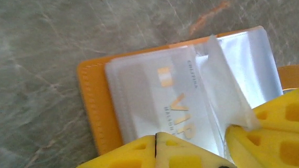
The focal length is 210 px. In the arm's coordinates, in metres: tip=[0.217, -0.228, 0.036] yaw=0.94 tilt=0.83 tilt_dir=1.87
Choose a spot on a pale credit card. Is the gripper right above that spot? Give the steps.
Pale credit card: at (175, 104)
Going straight down, the gripper lands at: (134, 137)
Error right in the image ≈ 0.019 m
Error up in the image ≈ 0.018 m
Image right, in the arm's axes = (cos(yaw), sin(yaw)) = (cos(0.94), sin(0.94)) = (0.590, 0.808)
Image up, in the arm's axes = (-sin(yaw), cos(yaw)) = (-0.808, 0.590)
Move = error right × image right + error up × image up = 0.019 × (0.590, 0.808) + 0.018 × (-0.808, 0.590) = (-0.003, 0.026) m
Target = tip + move = (0.217, -0.228) + (-0.003, 0.026) = (0.214, -0.202) m
Length of the move = √((-0.003)² + 0.026²) = 0.026 m
Lined up (within 0.02 m)? 0.026 ≥ 0.02, so no
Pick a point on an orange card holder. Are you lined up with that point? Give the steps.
Orange card holder: at (94, 104)
Going straight down, the gripper lands at: (134, 137)
Error right in the image ≈ -0.024 m
Error up in the image ≈ 0.018 m
Image right, in the arm's axes = (cos(yaw), sin(yaw)) = (cos(0.94), sin(0.94)) = (0.590, 0.808)
Image up, in the arm's axes = (-sin(yaw), cos(yaw)) = (-0.808, 0.590)
Move = error right × image right + error up × image up = -0.024 × (0.590, 0.808) + 0.018 × (-0.808, 0.590) = (-0.029, -0.009) m
Target = tip + move = (0.217, -0.228) + (-0.029, -0.009) = (0.188, -0.237) m
Length of the move = √((-0.029)² + (-0.009)²) = 0.030 m
Lined up (within 0.02 m)? 0.030 ≥ 0.02, so no
